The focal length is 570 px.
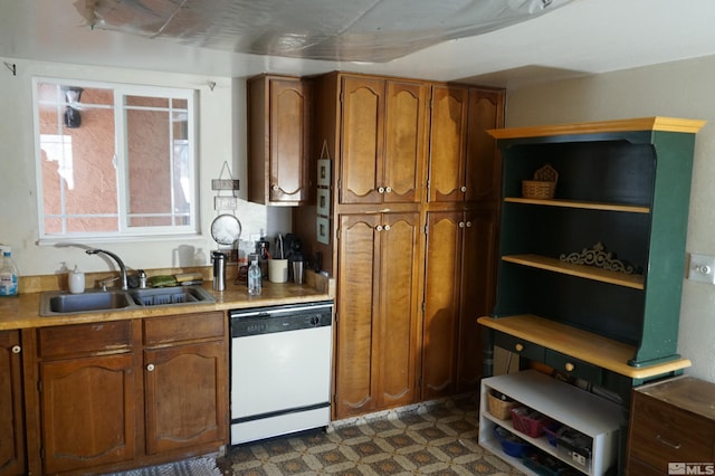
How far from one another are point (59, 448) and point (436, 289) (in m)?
2.24

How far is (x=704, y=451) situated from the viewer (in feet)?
7.50

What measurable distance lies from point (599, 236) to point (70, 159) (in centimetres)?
301

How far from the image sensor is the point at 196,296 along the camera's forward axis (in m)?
3.23

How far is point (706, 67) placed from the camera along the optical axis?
2.65m

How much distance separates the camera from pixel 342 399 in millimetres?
3449

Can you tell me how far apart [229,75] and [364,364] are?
1.92 meters

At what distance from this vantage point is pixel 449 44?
2.43 metres

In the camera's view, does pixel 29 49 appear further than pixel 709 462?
Yes

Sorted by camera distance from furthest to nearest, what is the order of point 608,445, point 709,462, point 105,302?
point 105,302 > point 608,445 > point 709,462

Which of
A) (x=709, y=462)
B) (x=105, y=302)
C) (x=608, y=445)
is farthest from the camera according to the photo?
(x=105, y=302)

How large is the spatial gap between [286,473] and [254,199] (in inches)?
62.5

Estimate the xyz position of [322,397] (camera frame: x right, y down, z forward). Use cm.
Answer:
(-21, 93, 335)

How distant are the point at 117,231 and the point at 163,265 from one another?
0.33 metres

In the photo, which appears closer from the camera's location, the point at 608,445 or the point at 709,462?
the point at 709,462

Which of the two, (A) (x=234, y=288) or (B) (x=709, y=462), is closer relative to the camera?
(B) (x=709, y=462)

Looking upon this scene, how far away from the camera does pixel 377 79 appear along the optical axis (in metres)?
3.30

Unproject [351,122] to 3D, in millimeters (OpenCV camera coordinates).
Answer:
(-35, -661, 3268)

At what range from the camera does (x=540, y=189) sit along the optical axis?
319cm

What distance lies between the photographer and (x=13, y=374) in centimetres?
263

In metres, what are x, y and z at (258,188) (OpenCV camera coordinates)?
(-0.60, -0.30, 3.45)

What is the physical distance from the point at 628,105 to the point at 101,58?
2764 millimetres

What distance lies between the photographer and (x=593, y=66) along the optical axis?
9.80 ft
